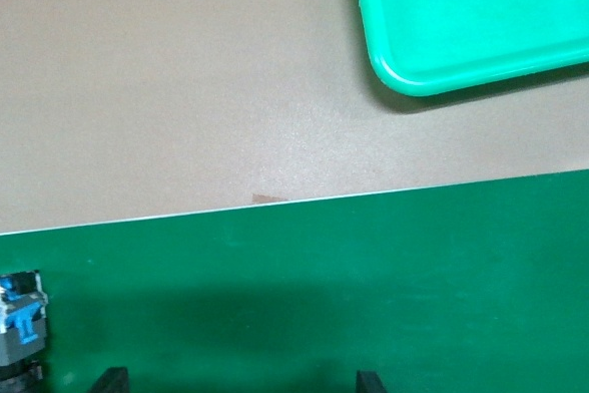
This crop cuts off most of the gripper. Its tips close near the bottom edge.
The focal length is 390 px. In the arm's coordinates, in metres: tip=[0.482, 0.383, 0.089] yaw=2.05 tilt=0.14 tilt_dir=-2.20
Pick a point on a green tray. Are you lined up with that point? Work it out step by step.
Green tray: pixel (432, 44)
Where the gripper would land: (251, 362)
Error right in the image ~ 0.112 m
Error up in the image ~ 0.184 m
Image right, in the arm's axes = (cos(yaw), sin(yaw)) = (cos(2.05), sin(2.05)) = (-0.461, 0.887)
Image up, in the arm's axes = (-sin(yaw), cos(yaw)) = (-0.887, -0.461)
Move = error right * image right + error up * image up = 0.112 * (-0.461, 0.887) + 0.184 * (-0.887, -0.461) = (-0.215, 0.015) m
New position = tip + move = (0.482, 0.383) + (-0.215, 0.015) = (0.267, 0.398) m
Length of the move = sqrt((-0.215)**2 + 0.015**2) = 0.216 m
Lined up (within 0.02 m)? 0.216 >= 0.02, so no
